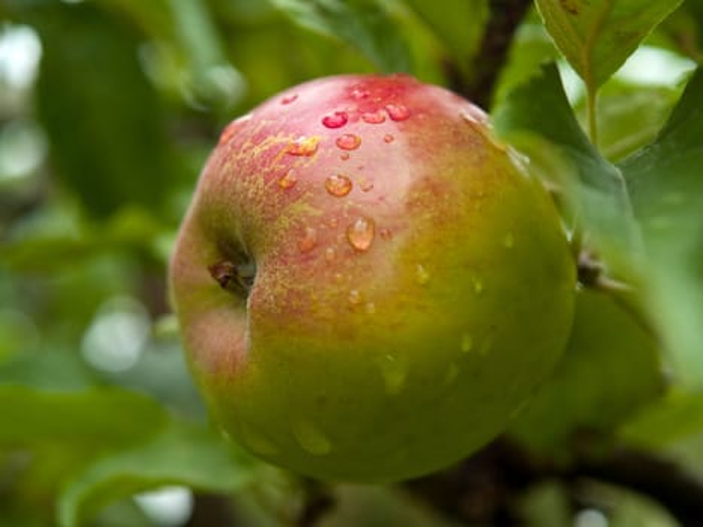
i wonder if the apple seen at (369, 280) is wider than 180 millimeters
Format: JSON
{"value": false}
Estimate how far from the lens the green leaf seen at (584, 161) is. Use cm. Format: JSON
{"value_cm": 31.2}
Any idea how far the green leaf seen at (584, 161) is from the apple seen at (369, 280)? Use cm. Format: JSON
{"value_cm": 4.3}
